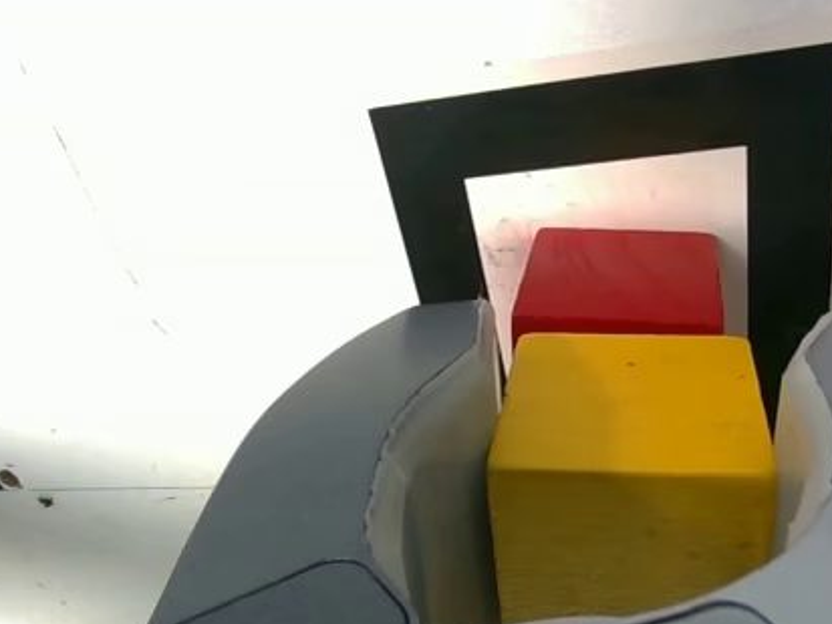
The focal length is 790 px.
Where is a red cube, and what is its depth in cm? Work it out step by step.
Position in the image: (619, 280)
Edges: (519, 288), (720, 276)
Size in pixels = √((720 − 519)² + (288 − 276)²) = 201 px
Actual size ≈ 4.1 cm
Depth = focal length × actual size / size in pixels = 790 × 4.1 / 201 = 16.1 cm
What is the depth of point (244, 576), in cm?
7.5
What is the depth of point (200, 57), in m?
0.171
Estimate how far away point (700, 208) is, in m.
0.173
